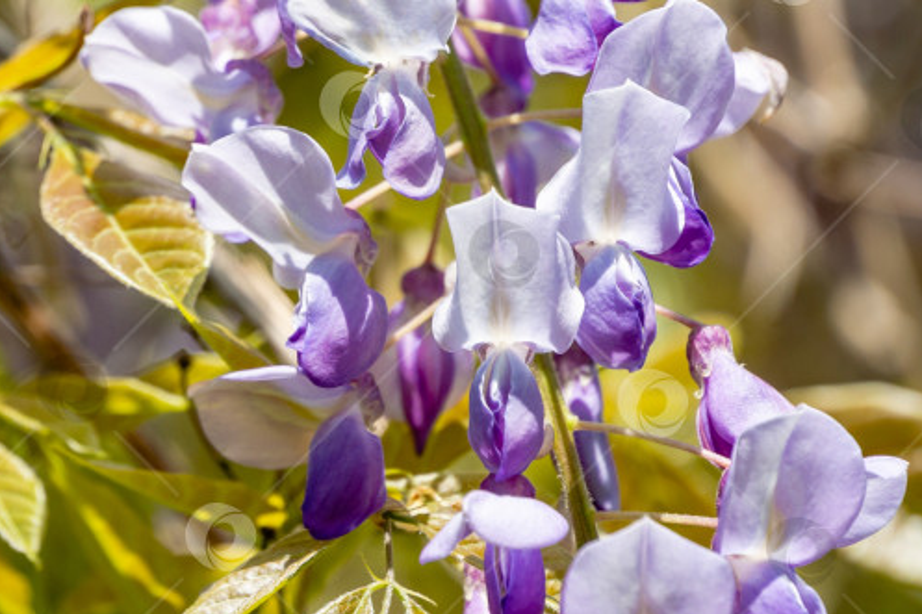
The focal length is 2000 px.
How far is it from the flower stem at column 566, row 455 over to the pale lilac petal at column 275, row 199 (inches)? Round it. They're about 2 in apart.
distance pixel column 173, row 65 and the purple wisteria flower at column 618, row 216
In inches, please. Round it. Straight line: 3 in.
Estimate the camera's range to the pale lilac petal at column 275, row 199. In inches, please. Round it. The pale lilac petal at column 275, row 199 sits about 10 in away.
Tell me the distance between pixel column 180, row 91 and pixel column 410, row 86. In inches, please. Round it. I'd say 2 in.
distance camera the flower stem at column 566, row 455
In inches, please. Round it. The depth is 9 in.
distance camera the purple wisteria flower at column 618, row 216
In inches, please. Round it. Maybe 9 in.
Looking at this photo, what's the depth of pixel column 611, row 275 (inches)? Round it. Estimated at 9 in.
